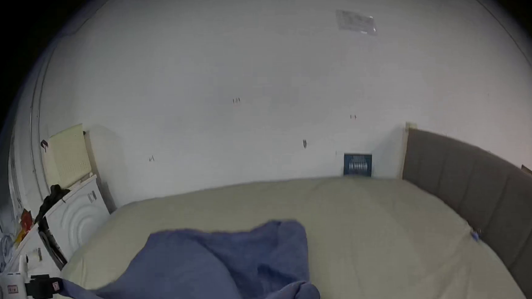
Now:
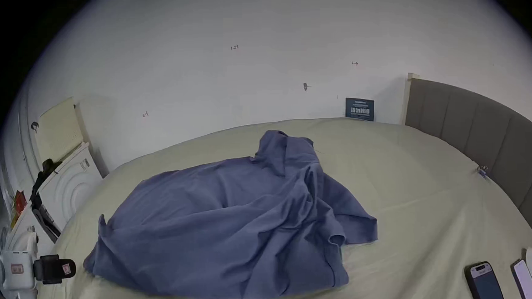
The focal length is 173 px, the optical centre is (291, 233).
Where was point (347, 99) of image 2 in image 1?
[346, 155]
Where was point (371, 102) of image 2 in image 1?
[369, 157]
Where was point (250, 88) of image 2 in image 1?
[252, 143]
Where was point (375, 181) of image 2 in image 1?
[359, 274]
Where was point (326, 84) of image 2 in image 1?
[325, 140]
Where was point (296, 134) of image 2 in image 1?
[293, 204]
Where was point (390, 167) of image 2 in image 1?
[377, 252]
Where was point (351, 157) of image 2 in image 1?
[341, 241]
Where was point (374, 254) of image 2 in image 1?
out of view
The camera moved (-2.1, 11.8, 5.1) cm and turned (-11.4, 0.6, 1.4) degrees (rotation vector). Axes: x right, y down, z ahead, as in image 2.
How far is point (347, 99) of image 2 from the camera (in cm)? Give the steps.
Same point in image 1: (346, 155)
Lens distortion: too large to triangulate
Estimated depth ≈ 72.9 cm
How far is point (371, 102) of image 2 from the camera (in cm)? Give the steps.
Same point in image 1: (369, 157)
Lens distortion: too large to triangulate
Estimated depth ≈ 72.8 cm
